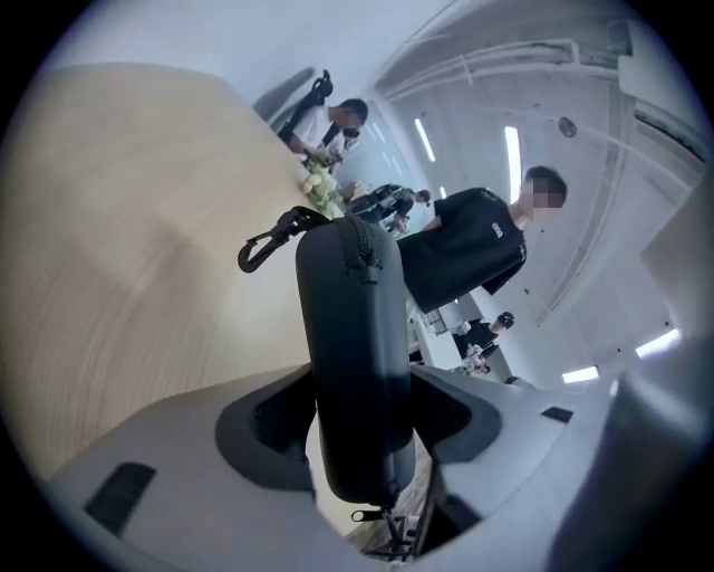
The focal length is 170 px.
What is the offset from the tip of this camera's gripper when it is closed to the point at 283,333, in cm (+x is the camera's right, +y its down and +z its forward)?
(-11.1, 1.7, 11.2)

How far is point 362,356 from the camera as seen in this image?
0.236ft

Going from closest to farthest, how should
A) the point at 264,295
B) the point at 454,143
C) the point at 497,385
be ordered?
the point at 497,385 < the point at 264,295 < the point at 454,143

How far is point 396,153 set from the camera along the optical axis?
4132mm

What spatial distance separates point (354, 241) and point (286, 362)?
199 millimetres

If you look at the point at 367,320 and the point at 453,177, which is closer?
the point at 367,320

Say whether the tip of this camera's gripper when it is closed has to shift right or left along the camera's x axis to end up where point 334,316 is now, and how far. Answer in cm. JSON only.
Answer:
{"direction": "left", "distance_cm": 1.8}

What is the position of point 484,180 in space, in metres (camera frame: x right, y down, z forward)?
(3.110, -2.523, 3.158)

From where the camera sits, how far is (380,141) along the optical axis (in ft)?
12.630

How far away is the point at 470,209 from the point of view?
2.264 feet

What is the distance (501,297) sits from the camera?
12.016ft

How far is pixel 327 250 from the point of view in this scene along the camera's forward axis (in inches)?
3.04

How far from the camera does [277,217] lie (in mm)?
322

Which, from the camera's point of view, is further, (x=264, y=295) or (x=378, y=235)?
(x=264, y=295)

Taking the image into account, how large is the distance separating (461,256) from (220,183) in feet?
2.794

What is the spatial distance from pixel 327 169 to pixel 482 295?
16.700ft

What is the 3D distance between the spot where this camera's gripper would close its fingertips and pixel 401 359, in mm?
38

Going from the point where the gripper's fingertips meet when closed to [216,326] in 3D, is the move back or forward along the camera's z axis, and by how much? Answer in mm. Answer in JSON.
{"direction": "forward", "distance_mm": 34}

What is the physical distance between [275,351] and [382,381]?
176 millimetres

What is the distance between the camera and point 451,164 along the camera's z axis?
13.079ft

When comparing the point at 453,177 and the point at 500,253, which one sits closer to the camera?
the point at 500,253

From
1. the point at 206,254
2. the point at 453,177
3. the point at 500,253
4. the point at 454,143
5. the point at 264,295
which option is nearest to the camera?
the point at 206,254

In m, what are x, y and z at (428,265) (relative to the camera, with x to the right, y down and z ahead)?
(0.331, -0.085, 0.743)

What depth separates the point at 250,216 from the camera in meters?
0.254

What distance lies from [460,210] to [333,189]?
24.34 inches

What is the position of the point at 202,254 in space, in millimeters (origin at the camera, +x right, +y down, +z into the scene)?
(-184, -35, 157)

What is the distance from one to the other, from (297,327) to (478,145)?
477.7 centimetres
